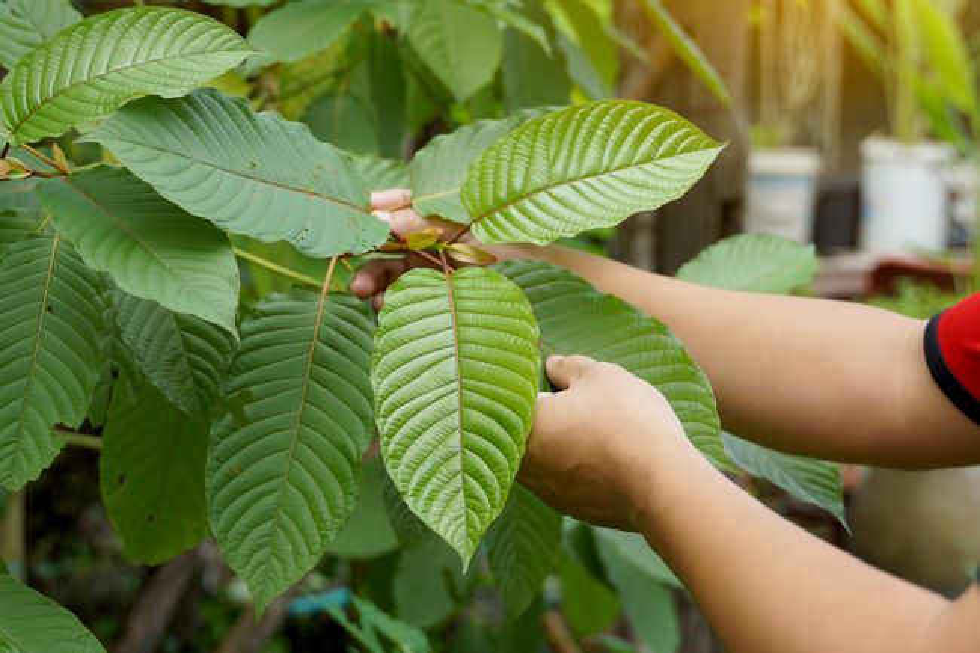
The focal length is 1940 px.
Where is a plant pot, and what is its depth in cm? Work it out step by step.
Location: (905, 195)
Edge pixels: (903, 144), (906, 252)
Size in the image = √((906 - 903)² + (252 - 144)²) = 108 px
True size ≈ 21.4 cm
Depth = focal length · true size / size in the image = 1940 · 21.4 / 108 = 384.4 cm
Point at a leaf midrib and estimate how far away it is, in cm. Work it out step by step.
Location: (581, 180)
Edge pixels: (472, 222), (719, 147)
Size in the image = √((719 - 472)² + (222 - 147)²) = 258 px
True size ≈ 14.1 cm
Depth = focal length · true size / size in the image = 1940 · 14.1 / 258 = 106.0 cm
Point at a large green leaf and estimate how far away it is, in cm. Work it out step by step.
Location: (291, 438)
Edge pixels: (258, 600), (324, 287)
Size in the image = √((324 - 258)² + (600 - 287)²) = 320 px
True size ≈ 17.4 cm
Depth = focal length · true size / size in the image = 1940 · 17.4 / 320 = 105.5 cm
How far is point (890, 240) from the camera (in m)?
3.83
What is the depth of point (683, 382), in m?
1.07
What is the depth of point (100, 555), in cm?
248.6
